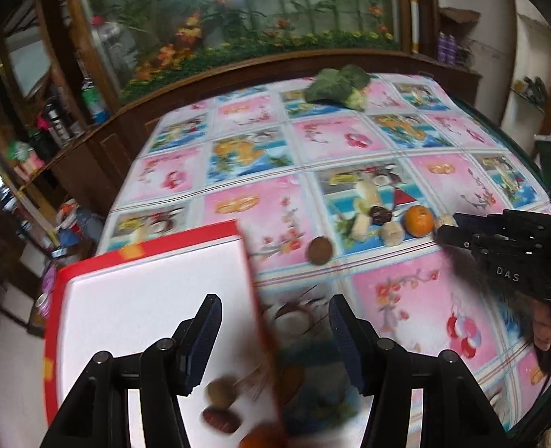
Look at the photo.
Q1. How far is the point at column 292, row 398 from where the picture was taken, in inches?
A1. 5.4 in.

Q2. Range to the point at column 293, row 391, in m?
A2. 0.140 m.

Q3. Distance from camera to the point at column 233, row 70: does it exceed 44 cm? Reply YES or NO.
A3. YES.

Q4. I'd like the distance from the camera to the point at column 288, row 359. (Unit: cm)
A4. 15.8 cm.

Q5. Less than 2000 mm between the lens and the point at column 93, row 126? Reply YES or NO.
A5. YES.

